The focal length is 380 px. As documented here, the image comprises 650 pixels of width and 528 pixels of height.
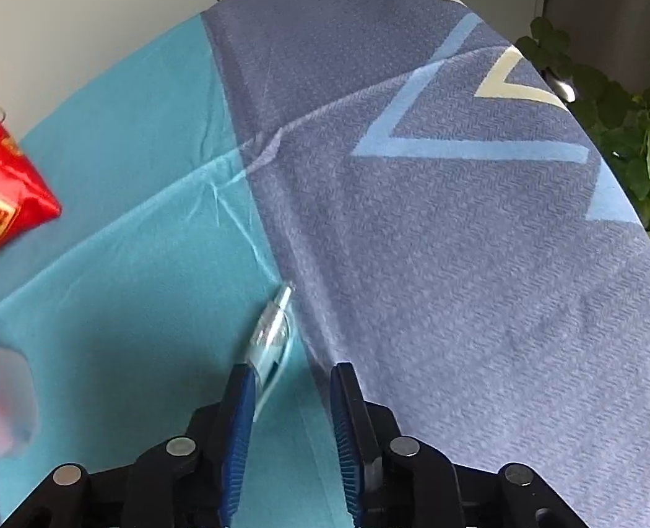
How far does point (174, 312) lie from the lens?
0.16 meters

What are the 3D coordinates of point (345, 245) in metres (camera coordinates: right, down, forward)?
(0.008, -0.007, 0.150)

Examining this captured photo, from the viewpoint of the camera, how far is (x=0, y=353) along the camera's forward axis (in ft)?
0.53

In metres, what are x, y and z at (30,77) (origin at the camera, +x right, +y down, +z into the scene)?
(-0.419, -0.280, 0.382)

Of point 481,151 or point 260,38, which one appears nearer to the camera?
point 481,151

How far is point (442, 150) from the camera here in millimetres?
153

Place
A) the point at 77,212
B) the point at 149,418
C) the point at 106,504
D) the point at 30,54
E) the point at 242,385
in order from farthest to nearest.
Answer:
the point at 30,54 > the point at 77,212 > the point at 149,418 > the point at 242,385 > the point at 106,504

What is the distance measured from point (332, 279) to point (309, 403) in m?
0.05

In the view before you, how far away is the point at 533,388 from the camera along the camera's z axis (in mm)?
116

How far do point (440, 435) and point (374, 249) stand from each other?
0.07m

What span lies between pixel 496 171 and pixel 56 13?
1.753 ft

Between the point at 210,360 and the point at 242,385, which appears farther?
the point at 210,360

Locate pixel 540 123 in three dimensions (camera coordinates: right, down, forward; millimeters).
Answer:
(99, -64, 145)

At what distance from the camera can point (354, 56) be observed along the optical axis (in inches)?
7.25

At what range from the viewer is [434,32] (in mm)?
176

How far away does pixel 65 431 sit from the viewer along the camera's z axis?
0.507ft

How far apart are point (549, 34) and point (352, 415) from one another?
470mm

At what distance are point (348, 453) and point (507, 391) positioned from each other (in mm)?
69

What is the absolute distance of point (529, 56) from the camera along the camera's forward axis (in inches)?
13.79

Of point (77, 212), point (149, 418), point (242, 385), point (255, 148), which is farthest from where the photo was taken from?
point (77, 212)

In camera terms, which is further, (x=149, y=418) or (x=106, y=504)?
(x=149, y=418)

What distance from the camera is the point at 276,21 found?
21.5cm
